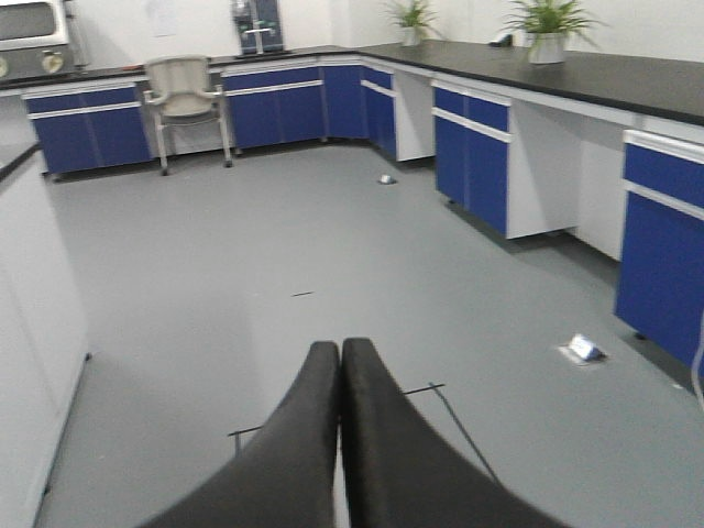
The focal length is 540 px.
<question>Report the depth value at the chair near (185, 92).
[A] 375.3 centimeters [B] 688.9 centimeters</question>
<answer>[A]</answer>
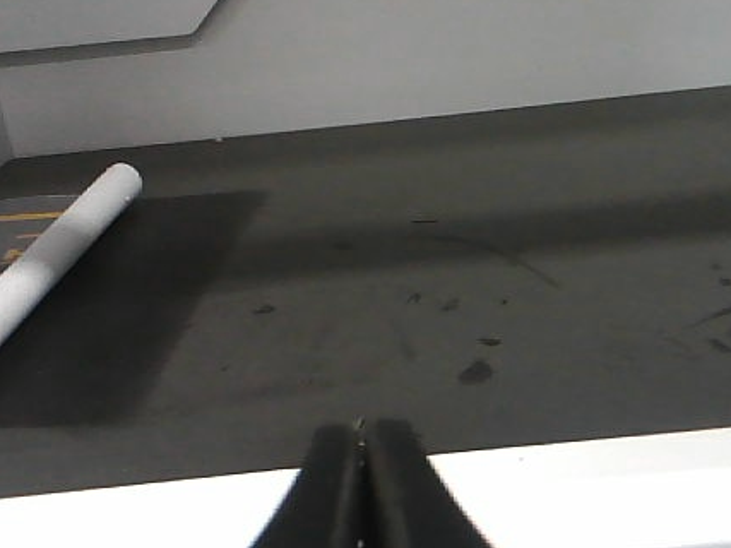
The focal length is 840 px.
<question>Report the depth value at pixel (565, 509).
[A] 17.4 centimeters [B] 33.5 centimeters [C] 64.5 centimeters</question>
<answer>[B]</answer>
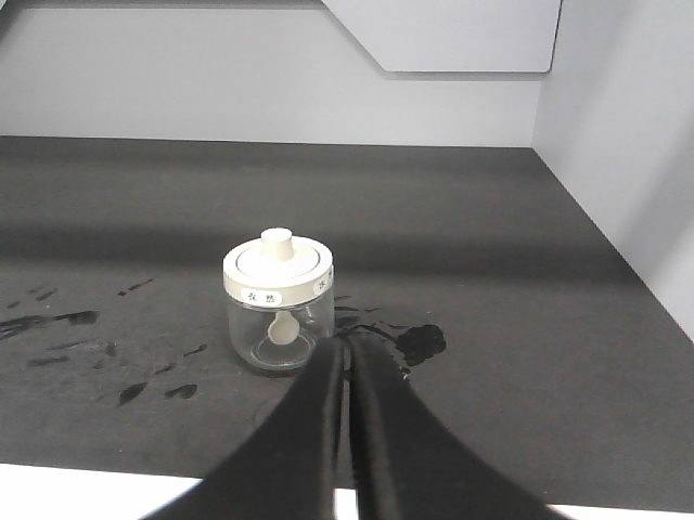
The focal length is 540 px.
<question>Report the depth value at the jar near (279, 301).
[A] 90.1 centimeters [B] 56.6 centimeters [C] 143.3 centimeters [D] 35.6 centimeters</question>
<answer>[D]</answer>
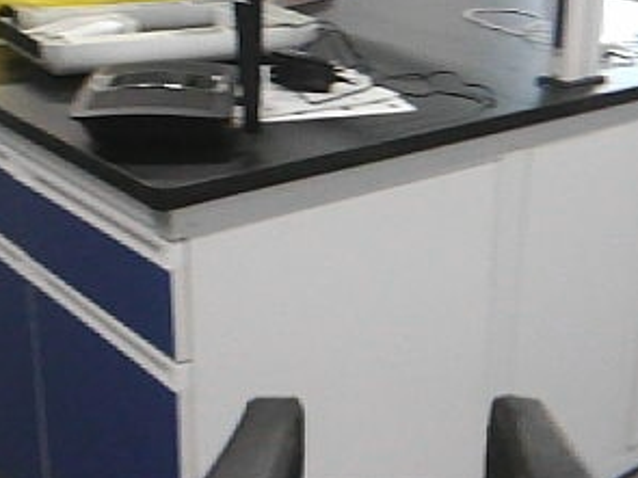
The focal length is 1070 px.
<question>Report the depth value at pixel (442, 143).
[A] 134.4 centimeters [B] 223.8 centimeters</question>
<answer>[A]</answer>
